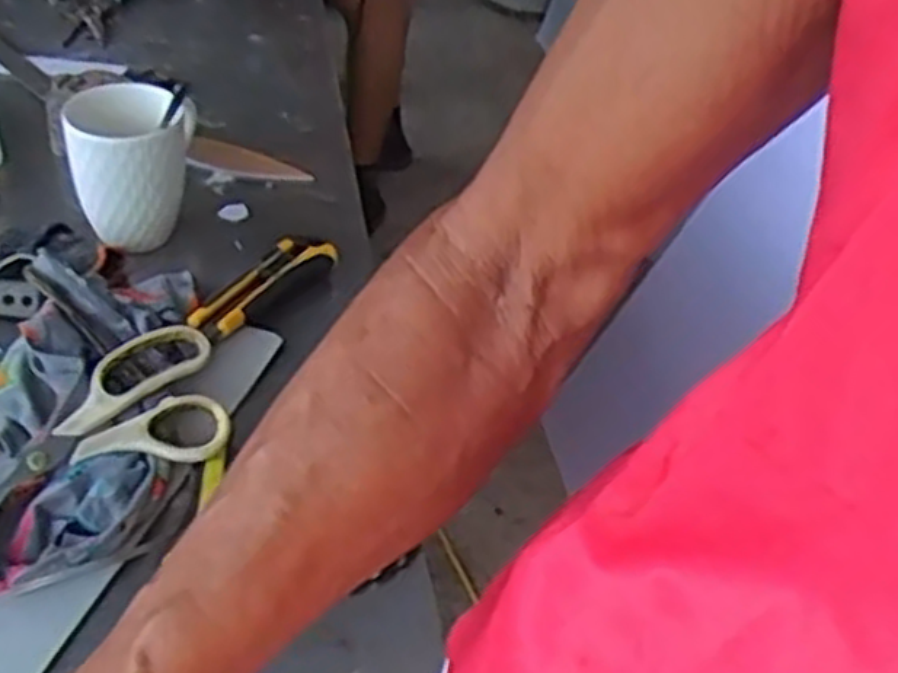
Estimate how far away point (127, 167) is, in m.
0.72
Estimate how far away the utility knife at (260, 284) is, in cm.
73.2
